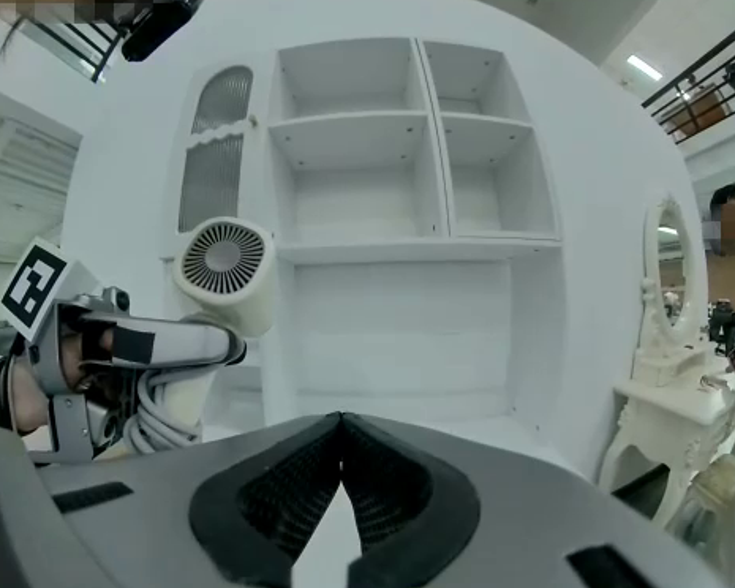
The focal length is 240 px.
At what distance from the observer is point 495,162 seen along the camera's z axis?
67.3 cm

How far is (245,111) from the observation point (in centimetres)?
47.8

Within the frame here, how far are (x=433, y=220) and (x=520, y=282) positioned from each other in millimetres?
354

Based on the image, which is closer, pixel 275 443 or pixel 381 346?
pixel 275 443

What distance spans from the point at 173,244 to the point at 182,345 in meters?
0.528

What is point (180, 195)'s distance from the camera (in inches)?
18.90

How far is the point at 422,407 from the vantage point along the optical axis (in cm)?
71.0

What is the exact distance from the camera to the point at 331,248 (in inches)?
20.09

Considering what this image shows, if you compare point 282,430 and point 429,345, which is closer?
point 282,430

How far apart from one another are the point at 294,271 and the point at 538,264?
0.700m

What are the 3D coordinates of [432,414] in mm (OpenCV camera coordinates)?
(213, 385, 707)

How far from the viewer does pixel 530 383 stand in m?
0.591

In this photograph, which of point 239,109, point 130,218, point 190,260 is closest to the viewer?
point 190,260

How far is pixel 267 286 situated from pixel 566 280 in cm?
62.2

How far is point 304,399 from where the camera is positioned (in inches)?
28.11

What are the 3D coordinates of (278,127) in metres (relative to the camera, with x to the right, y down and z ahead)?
(-0.208, -0.412, 0.494)

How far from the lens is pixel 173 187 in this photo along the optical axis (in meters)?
0.476

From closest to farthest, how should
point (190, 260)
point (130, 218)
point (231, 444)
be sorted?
point (231, 444) < point (190, 260) < point (130, 218)

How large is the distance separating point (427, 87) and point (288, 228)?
0.532m

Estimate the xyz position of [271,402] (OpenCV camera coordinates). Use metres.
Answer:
(-0.216, 0.247, 0.485)

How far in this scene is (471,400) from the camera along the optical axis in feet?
2.327

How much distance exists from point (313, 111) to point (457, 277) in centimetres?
75.0

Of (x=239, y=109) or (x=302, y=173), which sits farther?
(x=302, y=173)
